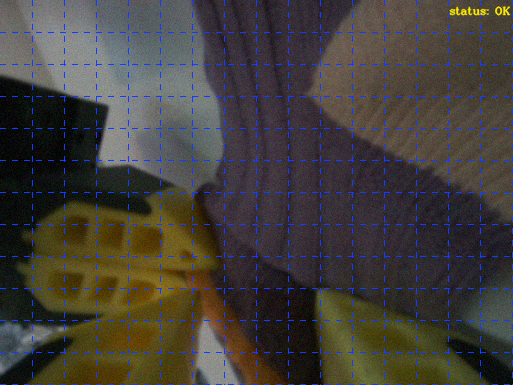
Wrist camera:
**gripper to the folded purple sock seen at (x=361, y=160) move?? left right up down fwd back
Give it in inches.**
right: 0.8 inches; up: 1.9 inches; back: 0.2 inches

